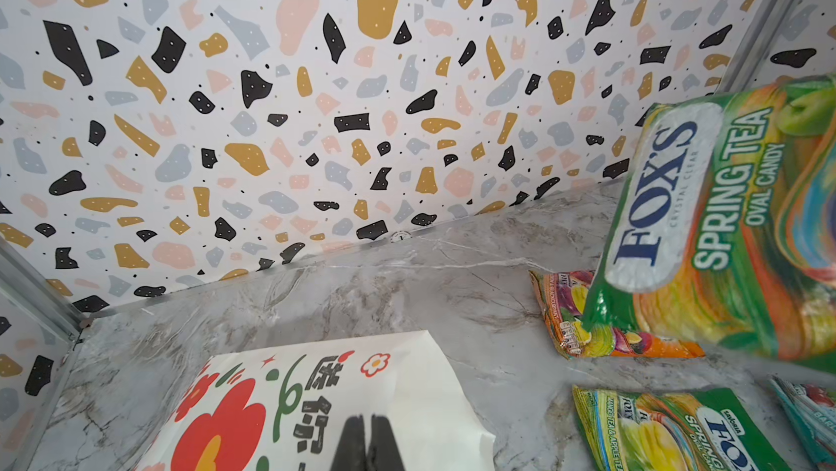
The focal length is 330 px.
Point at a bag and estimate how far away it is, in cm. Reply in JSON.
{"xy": [730, 264], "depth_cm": 13.6}
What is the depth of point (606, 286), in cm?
17.3
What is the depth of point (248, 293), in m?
0.55
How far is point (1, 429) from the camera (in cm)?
44.2
